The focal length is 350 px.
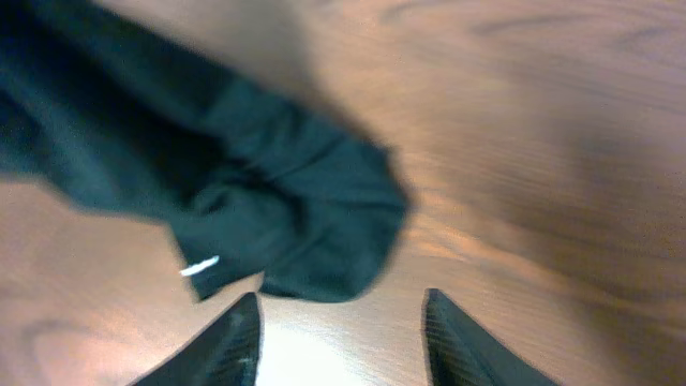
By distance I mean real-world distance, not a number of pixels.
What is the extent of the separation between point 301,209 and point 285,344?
12.1 cm

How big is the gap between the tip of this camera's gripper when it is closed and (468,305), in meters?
0.226

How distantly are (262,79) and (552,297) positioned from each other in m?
0.358

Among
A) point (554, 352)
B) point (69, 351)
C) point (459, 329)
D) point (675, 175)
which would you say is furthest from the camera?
point (69, 351)

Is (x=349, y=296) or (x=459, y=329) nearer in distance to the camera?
(x=459, y=329)

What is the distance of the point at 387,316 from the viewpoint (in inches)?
11.56

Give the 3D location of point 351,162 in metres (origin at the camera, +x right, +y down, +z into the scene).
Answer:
(0.011, -0.028, 0.338)

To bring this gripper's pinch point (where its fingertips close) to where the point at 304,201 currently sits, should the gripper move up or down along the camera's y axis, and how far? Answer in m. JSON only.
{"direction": "up", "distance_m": 0.026}

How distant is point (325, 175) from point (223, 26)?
25.6 cm

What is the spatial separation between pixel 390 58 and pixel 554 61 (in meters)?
0.163

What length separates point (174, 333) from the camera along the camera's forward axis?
0.320 m

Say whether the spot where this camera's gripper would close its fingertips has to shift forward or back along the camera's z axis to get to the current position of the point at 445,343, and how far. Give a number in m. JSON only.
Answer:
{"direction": "back", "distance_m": 0.022}

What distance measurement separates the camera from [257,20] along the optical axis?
1.416 ft

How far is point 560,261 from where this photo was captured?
0.284 metres

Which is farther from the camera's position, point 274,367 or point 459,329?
point 274,367

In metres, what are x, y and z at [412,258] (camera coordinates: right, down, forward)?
(0.063, 0.059, 0.305)

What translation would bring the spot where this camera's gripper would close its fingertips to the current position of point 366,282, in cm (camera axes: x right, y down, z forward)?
(2.3, 4.5, 21.0)

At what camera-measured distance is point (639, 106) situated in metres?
0.314

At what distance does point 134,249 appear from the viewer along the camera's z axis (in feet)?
1.169

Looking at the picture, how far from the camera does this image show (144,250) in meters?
0.354

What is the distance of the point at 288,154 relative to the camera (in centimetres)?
34.8

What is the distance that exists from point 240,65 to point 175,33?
118 mm

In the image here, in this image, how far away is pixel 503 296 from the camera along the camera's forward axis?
0.283 meters

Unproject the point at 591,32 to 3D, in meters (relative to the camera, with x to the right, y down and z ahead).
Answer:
(0.253, -0.160, 0.346)

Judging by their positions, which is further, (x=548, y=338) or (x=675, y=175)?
(x=675, y=175)

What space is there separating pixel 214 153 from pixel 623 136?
0.385 m

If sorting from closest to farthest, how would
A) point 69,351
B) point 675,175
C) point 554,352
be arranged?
point 554,352
point 675,175
point 69,351
